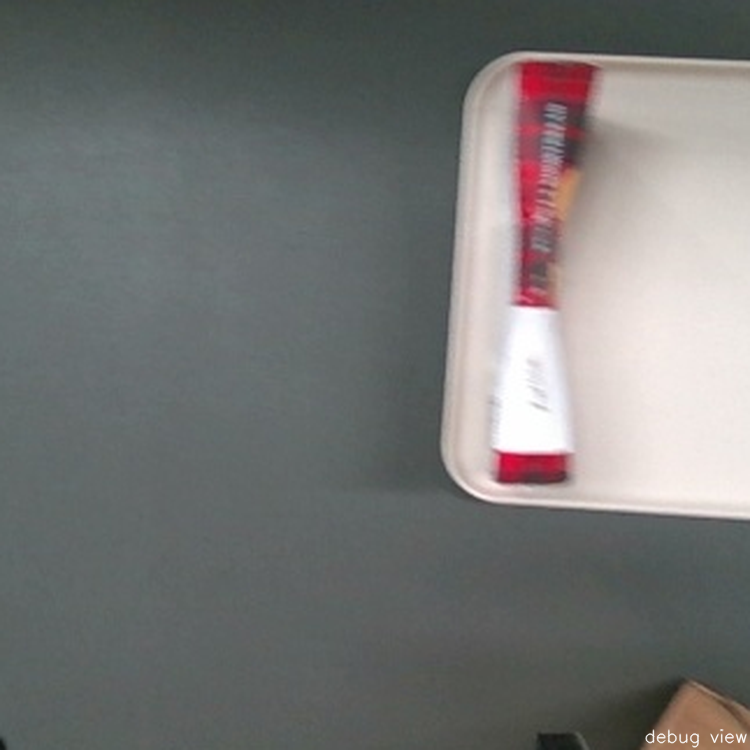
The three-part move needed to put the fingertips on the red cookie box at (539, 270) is 0.116 m right, 0.095 m up and 0.299 m forward.
